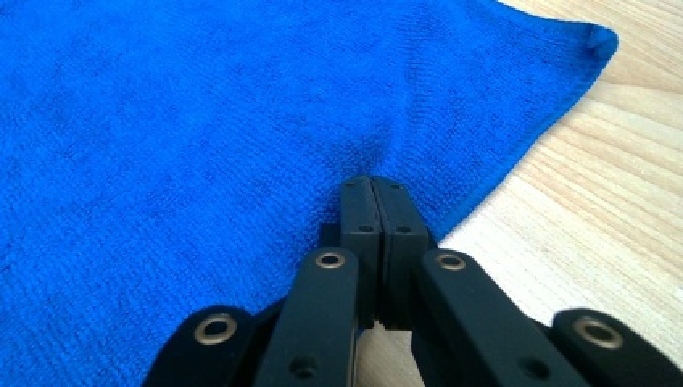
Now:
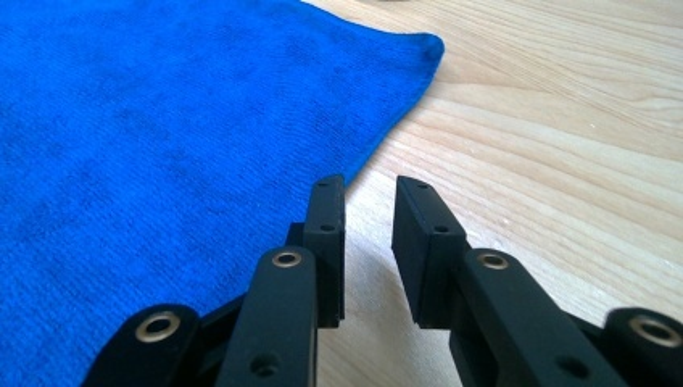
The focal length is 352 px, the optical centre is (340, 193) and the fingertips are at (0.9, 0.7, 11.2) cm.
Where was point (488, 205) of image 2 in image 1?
[666, 242]
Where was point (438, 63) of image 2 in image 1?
[605, 64]
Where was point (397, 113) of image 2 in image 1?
[544, 119]
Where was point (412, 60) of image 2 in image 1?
[563, 55]
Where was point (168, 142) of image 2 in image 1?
[287, 105]
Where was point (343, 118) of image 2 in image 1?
[481, 117]
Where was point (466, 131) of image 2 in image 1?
[633, 146]
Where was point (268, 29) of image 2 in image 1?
out of view
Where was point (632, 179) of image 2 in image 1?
out of view
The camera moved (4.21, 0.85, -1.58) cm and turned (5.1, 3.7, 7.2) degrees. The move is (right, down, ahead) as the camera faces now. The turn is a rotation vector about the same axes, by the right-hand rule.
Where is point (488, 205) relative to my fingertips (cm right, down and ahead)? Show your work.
Match in image 1: (666, 242)
Lens distortion: small
Corrected for the turn = (666, 242) rotated by (-5.1, -3.7, -7.2) degrees = (635, 232)
Parallax in x = 635 − 488 = 147 px
Pixels from centre = 635 − 340 = 295 px
Depth = (focal length × move right − pixels from centre × move ahead) / parallax = (352 × 4.21 − 295 × (-1.58)) / 147 = (1481.92 − (-466.1)) / 147 = 1948.02 / 147 = 13.3 cm
Right of the camera = (x − centre x) × depth / focal length = (488 − 340) × 13.3 / 352 = 5.6 cm
Down from the camera = (y − centre y) × depth / focal length = (205 − 193) × 13.3 / 352 = 0.5 cm
From the fingertips = (right, down, depth) − fingertips = (5.6, 0.5, 13.3) − (0.9, 0.7, 11.2) = (4.7, -0.2, 2.1) cm
Would closing now pinch that exact spot? no
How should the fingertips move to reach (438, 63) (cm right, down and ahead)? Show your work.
Match in image 1: (605, 64)
Lens distortion: small
Corrected for the turn = (605, 64) rotated by (-5.1, -3.7, -7.2) degrees = (549, 75)
Parallax in x = 549 − 438 = 111 px
Pixels from centre = 549 − 340 = 209 px
Depth = (focal length × move right − pixels from centre × move ahead) / parallax = (352 × 4.21 − 209 × (-1.58)) / 111 = (1481.92 − (-330.22)) / 111 = 1812.14 / 111 = 16.3 cm
Right of the camera = (x − centre x) × depth / focal length = (438 − 340) × 16.3 / 352 = 4.5 cm
Down from the camera = (y − centre y) × depth / focal length = (63 − 193) × 16.3 / 352 = -6.0 cm
From the fingertips = (right, down, depth) − fingertips = (4.5, -6.0, 16.3) − (0.9, 0.7, 11.2) = (3.6, -6.7, 5.1) cm
Would closing now pinch that exact spot? no
